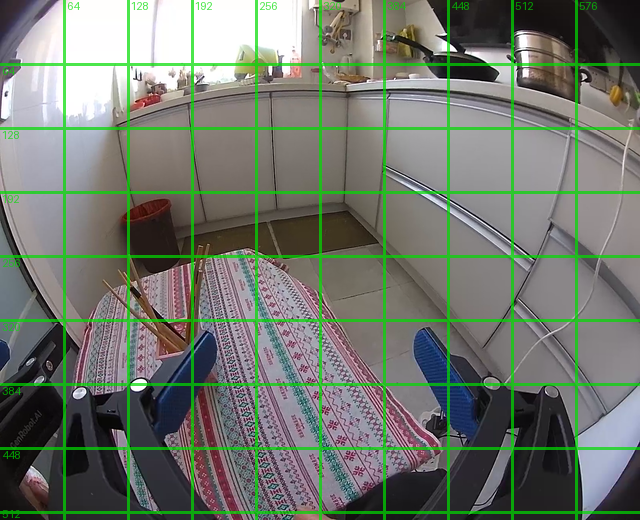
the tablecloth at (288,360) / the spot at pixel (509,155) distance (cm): 65.7
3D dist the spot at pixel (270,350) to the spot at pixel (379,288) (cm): 63.1
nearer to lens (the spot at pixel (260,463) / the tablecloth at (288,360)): spot at pixel (260,463)
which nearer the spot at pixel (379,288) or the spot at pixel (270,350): spot at pixel (270,350)
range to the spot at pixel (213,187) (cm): 116.3
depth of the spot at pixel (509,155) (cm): 40.2
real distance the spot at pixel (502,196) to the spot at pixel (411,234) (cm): 44.1
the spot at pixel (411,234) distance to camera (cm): 88.9
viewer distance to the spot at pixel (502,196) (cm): 46.1
